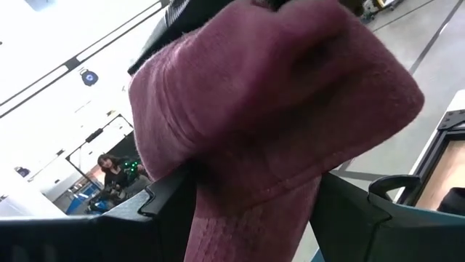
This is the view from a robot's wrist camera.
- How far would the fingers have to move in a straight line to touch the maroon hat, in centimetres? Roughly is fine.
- 5 cm
